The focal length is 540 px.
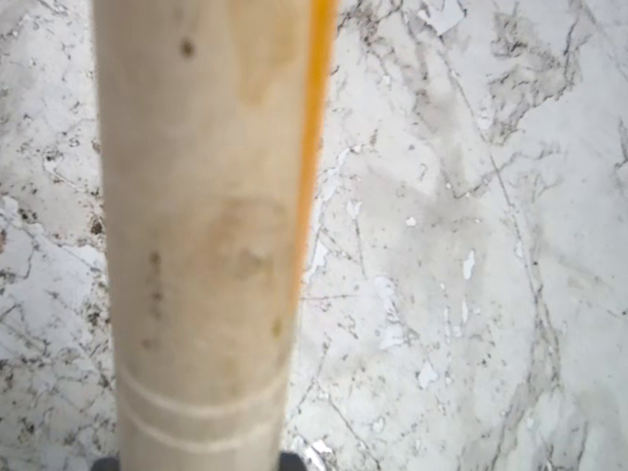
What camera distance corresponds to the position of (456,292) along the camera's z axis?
19.1 centimetres

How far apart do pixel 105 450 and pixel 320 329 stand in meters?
0.067

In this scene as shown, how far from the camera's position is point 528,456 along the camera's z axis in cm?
18.7

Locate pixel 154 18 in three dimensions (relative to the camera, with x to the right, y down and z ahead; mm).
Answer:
(-12, -15, 38)

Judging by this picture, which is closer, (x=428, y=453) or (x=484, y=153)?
(x=428, y=453)

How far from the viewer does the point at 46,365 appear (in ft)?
0.409

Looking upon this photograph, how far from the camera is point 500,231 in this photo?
20.9 centimetres

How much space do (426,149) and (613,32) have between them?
13.4cm

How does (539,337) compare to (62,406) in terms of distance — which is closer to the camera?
(62,406)

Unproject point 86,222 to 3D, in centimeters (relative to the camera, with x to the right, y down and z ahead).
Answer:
(-6.2, -0.3, 13.8)

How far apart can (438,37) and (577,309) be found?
10.3 cm

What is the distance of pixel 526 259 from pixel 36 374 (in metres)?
0.164

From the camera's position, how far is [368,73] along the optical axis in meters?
0.203

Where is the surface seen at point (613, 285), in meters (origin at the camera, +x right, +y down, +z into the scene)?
(0.100, 0.014, 0.226)

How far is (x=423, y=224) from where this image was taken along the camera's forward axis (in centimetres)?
19.4

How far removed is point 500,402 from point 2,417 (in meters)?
0.143

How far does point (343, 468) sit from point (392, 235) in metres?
0.067

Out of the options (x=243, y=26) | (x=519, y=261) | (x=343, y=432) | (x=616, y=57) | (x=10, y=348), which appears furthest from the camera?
(x=616, y=57)

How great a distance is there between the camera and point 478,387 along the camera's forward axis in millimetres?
185

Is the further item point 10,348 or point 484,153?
point 484,153

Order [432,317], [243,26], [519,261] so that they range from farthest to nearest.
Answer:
[519,261] → [432,317] → [243,26]

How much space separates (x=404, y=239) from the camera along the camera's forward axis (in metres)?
0.188

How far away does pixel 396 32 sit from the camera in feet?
0.708
